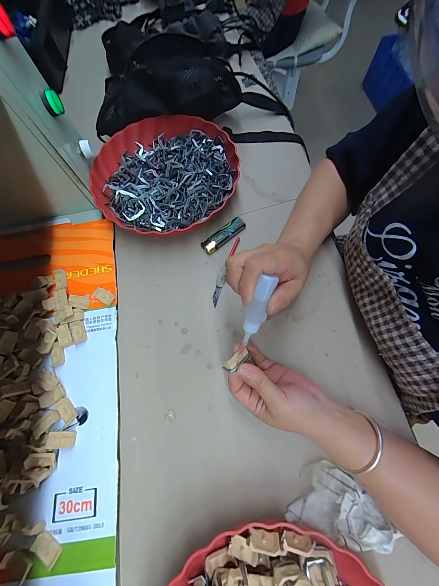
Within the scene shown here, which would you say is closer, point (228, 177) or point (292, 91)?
point (228, 177)

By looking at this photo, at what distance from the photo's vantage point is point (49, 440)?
0.920 ft

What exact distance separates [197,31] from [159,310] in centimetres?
60.2

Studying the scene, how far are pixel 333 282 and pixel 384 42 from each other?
202.6 centimetres

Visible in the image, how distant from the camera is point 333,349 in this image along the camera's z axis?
320mm

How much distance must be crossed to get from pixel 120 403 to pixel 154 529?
0.470ft

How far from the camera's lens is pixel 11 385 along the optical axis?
11.81 inches

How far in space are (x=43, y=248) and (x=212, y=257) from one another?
276 mm

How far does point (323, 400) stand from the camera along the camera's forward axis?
26.3 centimetres

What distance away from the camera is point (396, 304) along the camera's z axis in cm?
24.5

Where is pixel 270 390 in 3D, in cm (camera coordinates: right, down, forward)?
(5.4, 10.4, 24.9)

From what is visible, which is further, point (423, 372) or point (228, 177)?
point (228, 177)

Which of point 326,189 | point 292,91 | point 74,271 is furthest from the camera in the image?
point 292,91

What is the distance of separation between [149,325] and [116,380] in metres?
0.084

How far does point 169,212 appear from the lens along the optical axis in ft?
1.249

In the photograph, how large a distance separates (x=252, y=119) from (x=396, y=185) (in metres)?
0.346

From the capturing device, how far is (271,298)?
219 mm

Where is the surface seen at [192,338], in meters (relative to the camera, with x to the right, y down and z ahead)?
(-0.039, 0.065, 0.338)

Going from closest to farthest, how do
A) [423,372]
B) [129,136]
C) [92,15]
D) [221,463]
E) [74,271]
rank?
1. [423,372]
2. [221,463]
3. [74,271]
4. [129,136]
5. [92,15]

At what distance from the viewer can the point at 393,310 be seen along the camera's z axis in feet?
0.823

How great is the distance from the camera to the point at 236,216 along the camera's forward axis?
398 millimetres

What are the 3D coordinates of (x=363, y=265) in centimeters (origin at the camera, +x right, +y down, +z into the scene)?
(17.2, -3.3, 27.7)

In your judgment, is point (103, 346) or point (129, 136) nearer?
point (103, 346)
